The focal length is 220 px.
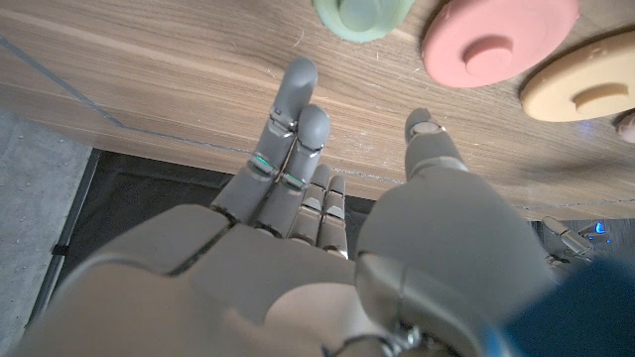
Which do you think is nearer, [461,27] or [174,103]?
[461,27]

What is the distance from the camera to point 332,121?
311mm

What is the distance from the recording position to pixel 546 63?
17.6 cm

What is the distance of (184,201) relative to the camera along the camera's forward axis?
0.66 m

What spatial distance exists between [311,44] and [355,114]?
0.11m

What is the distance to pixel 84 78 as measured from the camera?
29.1 cm

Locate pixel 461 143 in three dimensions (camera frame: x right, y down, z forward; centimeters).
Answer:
(20.3, -5.7, 32.0)

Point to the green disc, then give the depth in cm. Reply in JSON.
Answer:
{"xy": [362, 17], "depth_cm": 13.4}

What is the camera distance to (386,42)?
0.18m

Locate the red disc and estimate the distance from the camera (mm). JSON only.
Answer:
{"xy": [496, 40], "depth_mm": 142}

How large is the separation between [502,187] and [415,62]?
43.8cm

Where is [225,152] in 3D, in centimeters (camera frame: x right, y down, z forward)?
(-21.6, -7.1, 50.1)

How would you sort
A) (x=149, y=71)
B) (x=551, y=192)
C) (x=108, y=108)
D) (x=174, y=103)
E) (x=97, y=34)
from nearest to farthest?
(x=97, y=34) → (x=149, y=71) → (x=174, y=103) → (x=108, y=108) → (x=551, y=192)

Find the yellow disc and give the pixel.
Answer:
(585, 87)

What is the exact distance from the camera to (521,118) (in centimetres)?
24.8

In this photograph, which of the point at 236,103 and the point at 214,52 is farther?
the point at 236,103

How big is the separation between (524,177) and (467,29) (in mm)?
394

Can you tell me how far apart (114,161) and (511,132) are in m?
0.92

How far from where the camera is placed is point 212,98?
0.973ft

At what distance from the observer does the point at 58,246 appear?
1.965 ft
